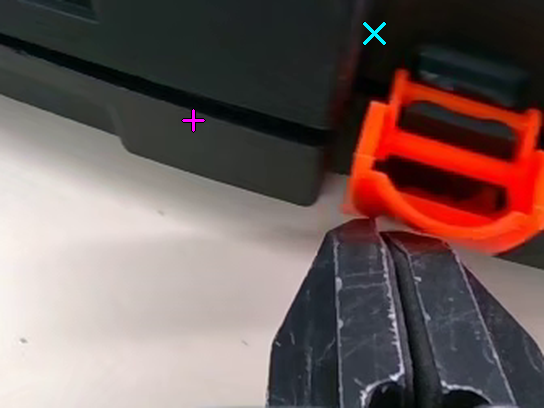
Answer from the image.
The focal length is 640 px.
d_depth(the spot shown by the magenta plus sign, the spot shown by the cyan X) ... 2.2 centimeters
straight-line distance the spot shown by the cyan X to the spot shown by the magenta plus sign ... 3.6 centimeters
